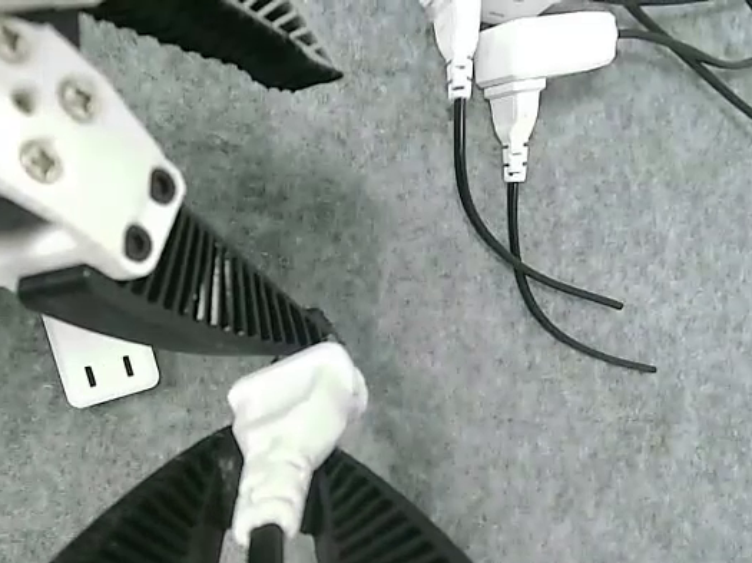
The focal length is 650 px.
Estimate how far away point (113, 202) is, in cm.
9.9
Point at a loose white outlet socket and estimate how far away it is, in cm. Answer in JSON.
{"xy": [102, 366], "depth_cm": 21.8}
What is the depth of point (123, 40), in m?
0.235
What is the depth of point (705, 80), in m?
0.319
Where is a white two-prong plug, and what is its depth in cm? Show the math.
Pixel: (294, 408)
Edge pixels: (295, 354), (302, 516)
Apparent size = sqrt((302 - 295)**2 + (516 - 354)**2) = 162 px
Real size ~ 3.3 cm
Distance from the camera = focal length * real size / apparent size = 650 * 3.3 / 162 = 13.2 cm
